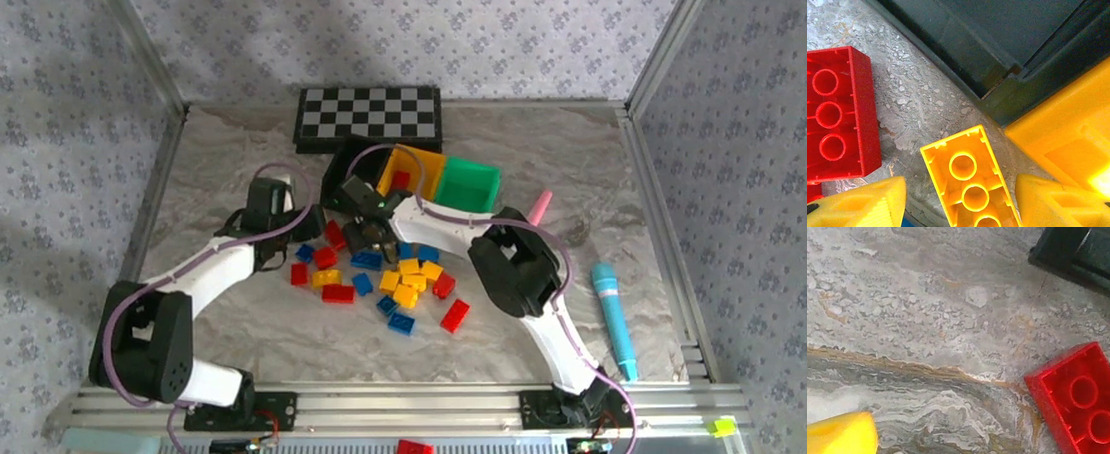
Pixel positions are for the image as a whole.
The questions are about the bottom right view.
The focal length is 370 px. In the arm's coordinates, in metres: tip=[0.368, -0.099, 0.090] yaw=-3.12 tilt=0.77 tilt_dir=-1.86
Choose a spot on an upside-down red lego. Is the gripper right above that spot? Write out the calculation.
Upside-down red lego: at (1095, 427)
Going straight down, the gripper lands at: (957, 417)
Error right in the picture ≈ 0.057 m
Error up in the picture ≈ -0.004 m
Picture right, in the arm's axes = (cos(yaw), sin(yaw)) = (cos(-3.12), sin(-3.12)) = (-1.000, -0.022)
Picture up, in the arm's axes = (-sin(yaw), cos(yaw)) = (0.022, -1.000)
Move = error right × picture right + error up × picture up = 0.057 × (-1.000, -0.022) + (-0.004) × (0.022, -1.000) = (-0.057, 0.003) m
New position = tip + move = (0.368, -0.099) + (-0.057, 0.003) = (0.311, -0.096) m
Length of the move = √((-0.057)² + 0.003²) = 0.057 m
Lined up (within 0.02 m)? 0.057 ≥ 0.02, so no
